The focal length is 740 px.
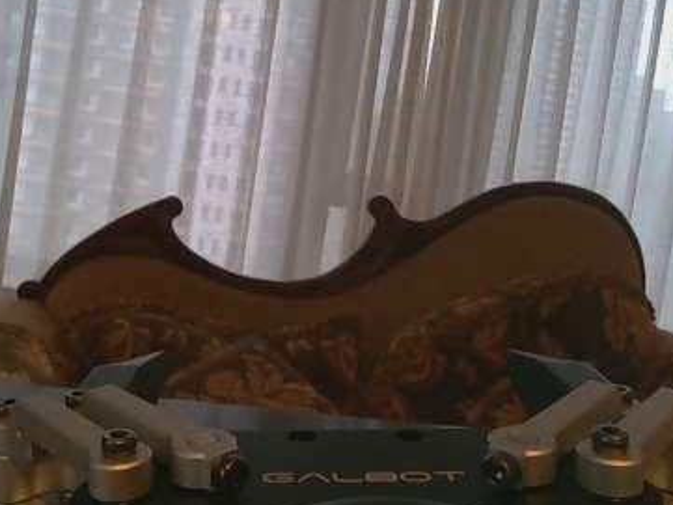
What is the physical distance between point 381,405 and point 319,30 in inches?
52.60

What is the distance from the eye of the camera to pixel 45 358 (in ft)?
4.830

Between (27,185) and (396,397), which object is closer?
(396,397)

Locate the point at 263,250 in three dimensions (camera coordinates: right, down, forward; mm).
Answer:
(-251, -9, 2511)

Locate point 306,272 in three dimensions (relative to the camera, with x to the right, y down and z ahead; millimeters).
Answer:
(-105, 68, 2534)

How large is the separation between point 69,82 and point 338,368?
4.317 ft

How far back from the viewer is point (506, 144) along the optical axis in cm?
265.9

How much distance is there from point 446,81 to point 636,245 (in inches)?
34.76

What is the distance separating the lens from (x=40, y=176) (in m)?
2.323

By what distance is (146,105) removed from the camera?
236.1cm

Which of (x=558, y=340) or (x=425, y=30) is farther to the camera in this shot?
(x=425, y=30)

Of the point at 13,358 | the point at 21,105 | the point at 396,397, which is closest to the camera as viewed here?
the point at 13,358

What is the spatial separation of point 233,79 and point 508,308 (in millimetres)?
1199

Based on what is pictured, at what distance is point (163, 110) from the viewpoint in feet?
7.793

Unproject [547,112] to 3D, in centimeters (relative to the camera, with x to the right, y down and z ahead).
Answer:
(76.4, -51.1, 267.5)

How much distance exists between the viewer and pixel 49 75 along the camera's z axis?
89.98 inches

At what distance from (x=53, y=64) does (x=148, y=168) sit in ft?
1.479

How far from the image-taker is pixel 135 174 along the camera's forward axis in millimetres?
2386

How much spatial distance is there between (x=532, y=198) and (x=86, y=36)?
4.833 ft

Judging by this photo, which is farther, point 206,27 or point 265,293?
point 206,27

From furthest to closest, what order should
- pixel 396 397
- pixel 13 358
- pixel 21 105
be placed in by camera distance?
1. pixel 21 105
2. pixel 396 397
3. pixel 13 358

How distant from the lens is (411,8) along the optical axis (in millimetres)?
2511

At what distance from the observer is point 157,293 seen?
70.32 inches
